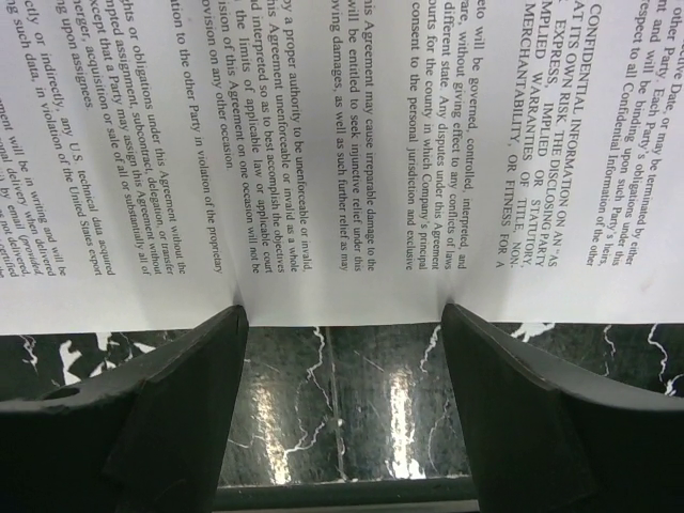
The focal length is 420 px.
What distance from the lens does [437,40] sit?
4.47 inches

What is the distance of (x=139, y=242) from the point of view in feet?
0.457

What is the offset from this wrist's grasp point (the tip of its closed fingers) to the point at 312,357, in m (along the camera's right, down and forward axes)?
(-0.011, 0.017, 0.011)

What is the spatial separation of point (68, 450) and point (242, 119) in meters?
0.095

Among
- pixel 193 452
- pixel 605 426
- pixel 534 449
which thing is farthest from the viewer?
pixel 193 452

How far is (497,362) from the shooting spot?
9.5 cm

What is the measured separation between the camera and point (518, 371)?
8.6 cm

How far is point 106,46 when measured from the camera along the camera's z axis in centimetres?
11.5

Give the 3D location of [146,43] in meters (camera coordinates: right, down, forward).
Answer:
(-0.055, -0.060, 0.114)

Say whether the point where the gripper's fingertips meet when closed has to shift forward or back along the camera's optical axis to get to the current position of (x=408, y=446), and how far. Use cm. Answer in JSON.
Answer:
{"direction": "forward", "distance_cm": 3.0}

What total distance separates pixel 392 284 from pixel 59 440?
10.7cm

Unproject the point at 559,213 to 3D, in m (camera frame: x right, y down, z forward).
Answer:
(0.069, -0.015, 0.134)

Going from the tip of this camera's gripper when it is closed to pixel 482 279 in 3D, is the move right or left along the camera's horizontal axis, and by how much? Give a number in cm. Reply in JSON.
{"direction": "right", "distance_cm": 4.9}

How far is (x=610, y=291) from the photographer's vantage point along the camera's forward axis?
0.147m

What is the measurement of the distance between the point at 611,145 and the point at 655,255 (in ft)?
0.145

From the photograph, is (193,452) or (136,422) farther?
(193,452)

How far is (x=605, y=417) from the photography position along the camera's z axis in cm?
5.6

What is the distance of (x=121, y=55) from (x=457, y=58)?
9.4 centimetres

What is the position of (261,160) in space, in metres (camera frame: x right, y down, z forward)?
(-0.026, -0.031, 0.128)

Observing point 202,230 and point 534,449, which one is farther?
point 202,230

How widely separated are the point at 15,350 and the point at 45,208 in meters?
0.064

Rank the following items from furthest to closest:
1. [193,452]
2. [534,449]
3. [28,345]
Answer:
[28,345], [193,452], [534,449]

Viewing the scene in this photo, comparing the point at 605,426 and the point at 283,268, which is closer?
the point at 605,426

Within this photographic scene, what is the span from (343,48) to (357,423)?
14.0 centimetres

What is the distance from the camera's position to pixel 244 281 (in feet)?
0.477

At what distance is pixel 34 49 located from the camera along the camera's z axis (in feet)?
0.378

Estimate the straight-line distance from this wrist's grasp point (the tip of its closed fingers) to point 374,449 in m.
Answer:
0.071
